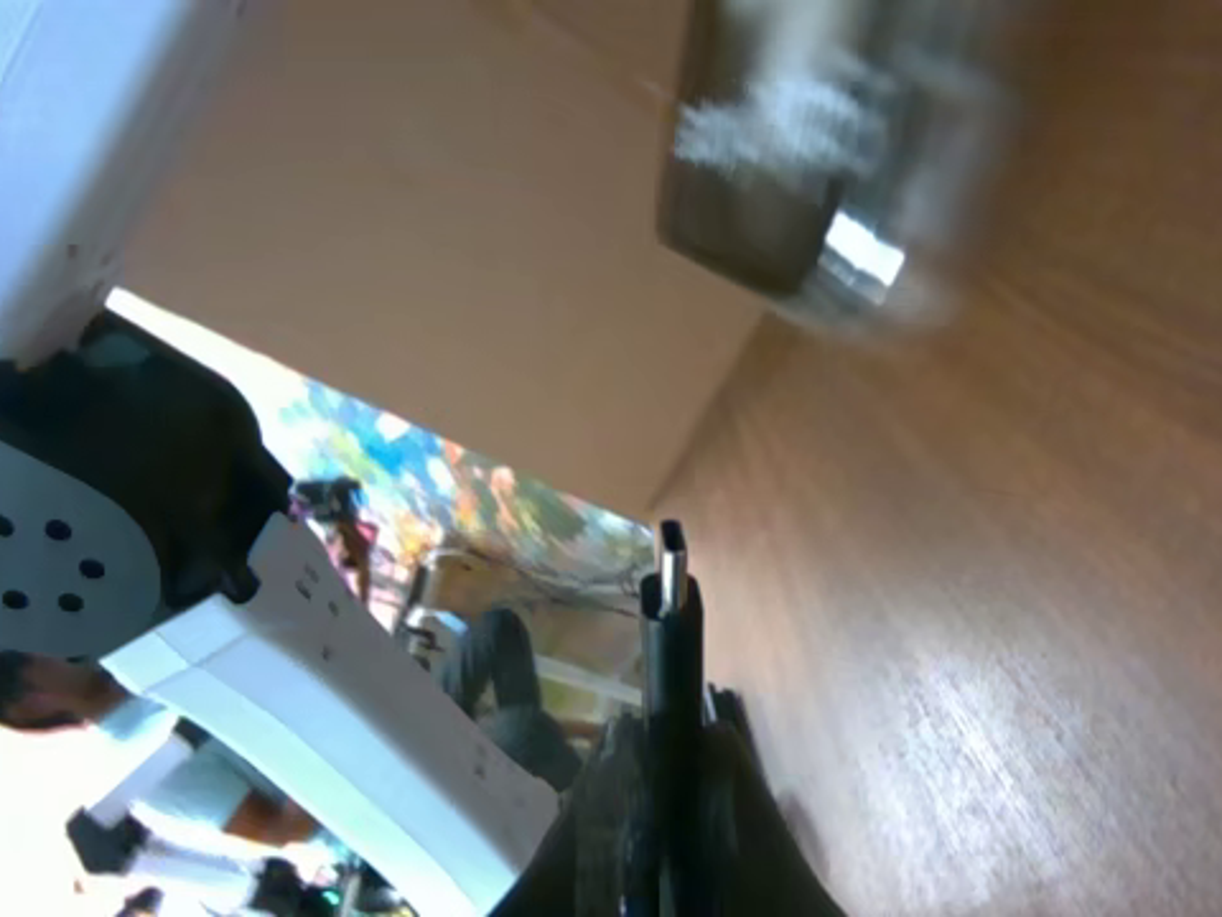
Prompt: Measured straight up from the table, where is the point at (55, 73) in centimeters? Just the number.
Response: 38.6

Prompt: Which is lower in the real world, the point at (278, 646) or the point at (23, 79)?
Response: point at (278, 646)

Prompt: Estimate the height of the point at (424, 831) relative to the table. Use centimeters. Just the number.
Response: 21.5

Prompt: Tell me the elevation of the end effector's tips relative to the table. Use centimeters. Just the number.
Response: 24.3

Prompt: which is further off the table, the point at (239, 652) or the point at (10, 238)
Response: point at (10, 238)

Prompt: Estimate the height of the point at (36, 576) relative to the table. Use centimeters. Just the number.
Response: 35.5

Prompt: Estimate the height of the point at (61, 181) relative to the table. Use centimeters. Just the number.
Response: 37.9

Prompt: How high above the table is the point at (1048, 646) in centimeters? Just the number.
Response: 0.0

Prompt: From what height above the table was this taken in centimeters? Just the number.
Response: 28.7

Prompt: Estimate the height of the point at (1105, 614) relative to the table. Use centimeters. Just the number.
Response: 0.0

